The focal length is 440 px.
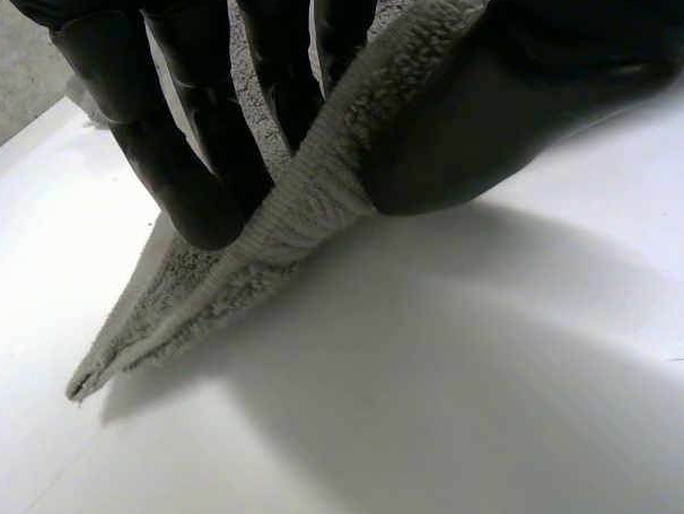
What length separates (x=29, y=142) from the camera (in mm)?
425

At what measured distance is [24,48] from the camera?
1.642ft

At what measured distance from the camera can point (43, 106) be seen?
0.528 meters

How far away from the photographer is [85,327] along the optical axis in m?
0.173
